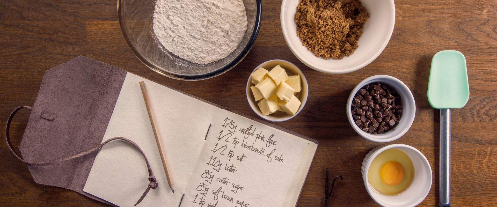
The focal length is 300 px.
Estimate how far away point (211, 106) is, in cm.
44.3
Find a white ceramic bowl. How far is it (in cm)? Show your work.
Position in the image: (404, 116)
Edge pixels: (380, 75), (392, 140)
Size in the image = √((392 − 380)² + (140 − 75)²) = 66 px
True size ≈ 8.7 cm
Depth = focal length × true size / size in the image = 300 × 8.7 / 66 = 39.5 cm
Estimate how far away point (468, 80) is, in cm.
44.0
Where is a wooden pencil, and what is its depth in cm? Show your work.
Position in the image: (156, 135)
Edge pixels: (141, 81), (173, 191)
Size in the image = √((173 − 141)² + (191 − 81)²) = 115 px
True size ≈ 16.9 cm
Depth = focal length × true size / size in the image = 300 × 16.9 / 115 = 44.1 cm
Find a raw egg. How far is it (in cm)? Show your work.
Position in the image: (391, 172)
Edge pixels: (373, 187), (408, 156)
Size in the image = √((408 − 373)² + (187 − 156)²) = 47 px
True size ≈ 6.7 cm
Depth = focal length × true size / size in the image = 300 × 6.7 / 47 = 42.8 cm
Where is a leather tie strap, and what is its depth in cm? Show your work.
Position in the image: (78, 155)
Edge pixels: (5, 129), (154, 177)
Size in the image = √((154 − 5)² + (177 − 129)²) = 157 px
True size ≈ 23.2 cm
Depth = focal length × true size / size in the image = 300 × 23.2 / 157 = 44.3 cm
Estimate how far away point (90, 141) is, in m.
0.461
